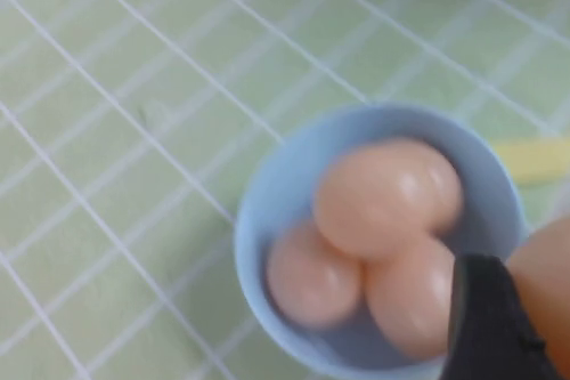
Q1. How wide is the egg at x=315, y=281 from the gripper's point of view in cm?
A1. 4.2

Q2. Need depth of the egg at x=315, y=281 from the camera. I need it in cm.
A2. 26.7

